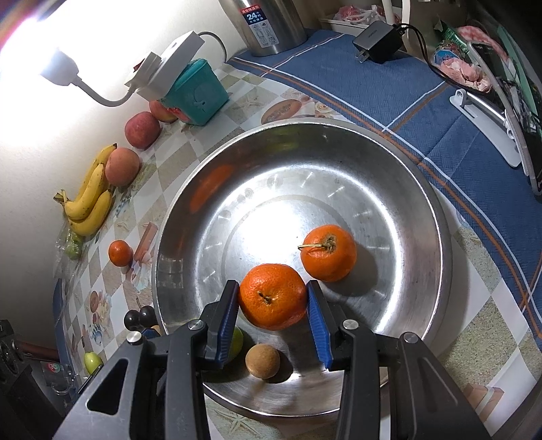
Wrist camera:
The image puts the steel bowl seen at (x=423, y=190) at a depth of 10.3 centimetres.
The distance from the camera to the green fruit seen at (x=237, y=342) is 14.4 centimetres.
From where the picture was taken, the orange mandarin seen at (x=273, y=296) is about 10.3 centimetres away.
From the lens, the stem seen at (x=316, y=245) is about 12.1 centimetres away.
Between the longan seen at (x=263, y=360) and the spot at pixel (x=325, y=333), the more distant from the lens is the longan seen at (x=263, y=360).
